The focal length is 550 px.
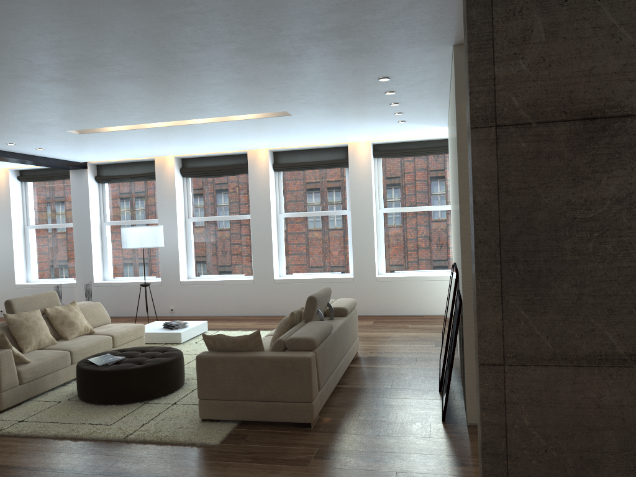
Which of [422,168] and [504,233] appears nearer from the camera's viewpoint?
[504,233]

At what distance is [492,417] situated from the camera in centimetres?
235

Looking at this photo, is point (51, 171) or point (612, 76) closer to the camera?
point (612, 76)

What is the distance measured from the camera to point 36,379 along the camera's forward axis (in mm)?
5542

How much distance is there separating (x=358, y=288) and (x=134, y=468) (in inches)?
241

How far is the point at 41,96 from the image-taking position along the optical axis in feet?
17.5

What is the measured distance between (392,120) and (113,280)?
6669mm

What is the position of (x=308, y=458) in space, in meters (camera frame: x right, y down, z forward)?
(-0.07, 1.55, 3.89)

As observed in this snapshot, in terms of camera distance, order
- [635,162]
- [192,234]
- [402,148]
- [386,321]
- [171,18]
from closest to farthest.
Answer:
[635,162] < [171,18] < [386,321] < [402,148] < [192,234]

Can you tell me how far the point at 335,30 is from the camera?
152 inches

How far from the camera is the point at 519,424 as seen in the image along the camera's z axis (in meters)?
2.33

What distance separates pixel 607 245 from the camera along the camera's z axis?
87.8 inches

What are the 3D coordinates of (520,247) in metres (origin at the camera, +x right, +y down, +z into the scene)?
(0.85, 0.04, 2.30)

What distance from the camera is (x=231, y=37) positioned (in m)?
3.91

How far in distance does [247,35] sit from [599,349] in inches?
118

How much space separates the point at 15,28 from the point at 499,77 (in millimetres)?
3059

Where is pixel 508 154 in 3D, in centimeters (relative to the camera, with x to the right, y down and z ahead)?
(80, -35, 230)

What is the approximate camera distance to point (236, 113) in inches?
257

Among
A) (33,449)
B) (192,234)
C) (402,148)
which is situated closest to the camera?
(33,449)

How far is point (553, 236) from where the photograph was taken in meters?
2.27

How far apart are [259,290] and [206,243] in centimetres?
149

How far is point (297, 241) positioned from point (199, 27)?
6.66m

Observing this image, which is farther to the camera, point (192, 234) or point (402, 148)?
point (192, 234)
